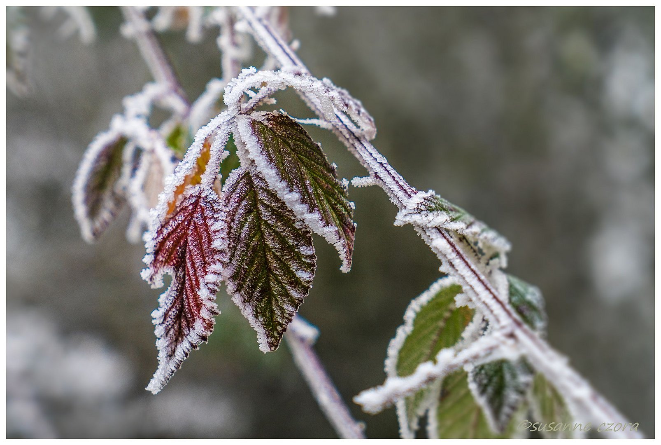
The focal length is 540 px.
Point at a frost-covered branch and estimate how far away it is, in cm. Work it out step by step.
Pixel: (443, 242)
Opposite edges: (238, 10), (624, 434)
Size in the image = sqrt((624 - 238)^2 + (434 - 10)^2) = 573 px
Real size: about 14.5 cm
Distance from the camera = focal length * real size / size in the image = 540 * 14.5 / 573 = 13.7 cm
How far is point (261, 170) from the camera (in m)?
0.132
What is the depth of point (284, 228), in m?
0.134
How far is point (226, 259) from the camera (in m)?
0.130
